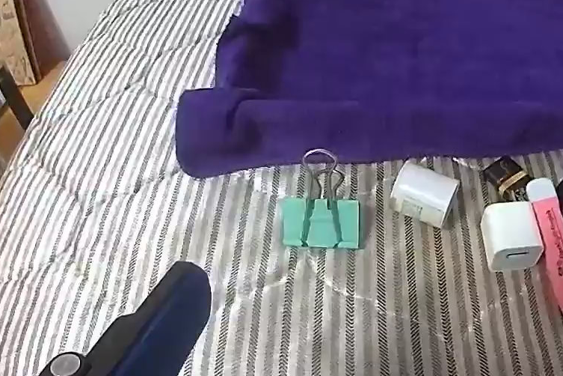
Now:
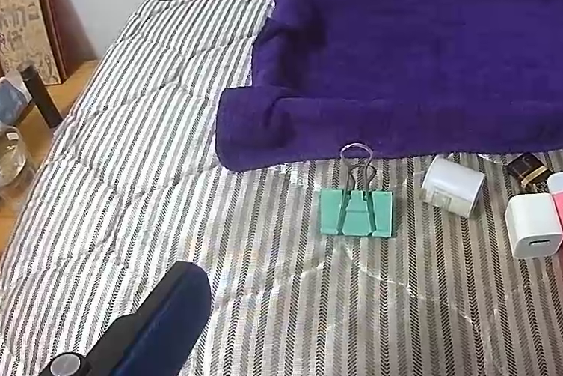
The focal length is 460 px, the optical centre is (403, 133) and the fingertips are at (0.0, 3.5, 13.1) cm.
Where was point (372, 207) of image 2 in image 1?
[337, 217]
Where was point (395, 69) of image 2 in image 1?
[369, 68]
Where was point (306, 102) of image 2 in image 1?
[272, 104]
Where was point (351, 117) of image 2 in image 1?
[319, 120]
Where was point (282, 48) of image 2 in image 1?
[248, 47]
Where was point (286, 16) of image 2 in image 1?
[254, 14]
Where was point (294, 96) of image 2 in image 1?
[258, 99]
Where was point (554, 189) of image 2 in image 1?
[534, 197]
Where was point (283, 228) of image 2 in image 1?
[245, 239]
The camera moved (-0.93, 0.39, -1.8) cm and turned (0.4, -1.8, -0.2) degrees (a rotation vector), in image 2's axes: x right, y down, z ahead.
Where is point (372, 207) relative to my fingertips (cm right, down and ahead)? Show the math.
Same point in image 1: (337, 217)
Lens distortion: small
With the camera's turn undone = (337, 217) rotated by (-0.4, 1.8, 0.2) degrees = (351, 220)
Shift in x = 351 − 372 = -21 px
Pixels from centre = 351 − 403 = -52 px
Depth = (focal length × move right − pixels from centre × move ahead) / shift = (460 × (-0.93) − (-52) × (-1.8)) / (-21) = (-427.8 − 93.6) / (-21) = -521.4 / (-21) = 24.8 cm
Right of the camera = (x − centre x) × depth / focal length = (372 − 403) × 24.8 / 460 = -1.7 cm
Down from the camera = (y − centre y) × depth / focal length = (207 − 133) × 24.8 / 460 = 4.0 cm
Offset = (right, down, depth) − fingertips = (-1.7, 4.0, 24.8) − (0.0, 3.5, 13.1) = (-1.7, 0.5, 11.7) cm
Is that point where the fingertips would close? no
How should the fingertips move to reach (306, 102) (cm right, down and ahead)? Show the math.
Same point in image 1: (272, 104)
Lens distortion: too large to triangulate
Estimated depth ≈ 27.6 cm
Right of the camera = (x − centre x) × depth / focal length = (306 − 403) × 27.6 / 460 = -5.8 cm
Down from the camera = (y − centre y) × depth / focal length = (102 − 133) × 27.6 / 460 = -1.9 cm
Offset = (right, down, depth) − fingertips = (-5.8, -1.9, 27.6) − (0.0, 3.5, 13.1) = (-5.8, -5.4, 14.5) cm
Is that point where the fingertips would close? no
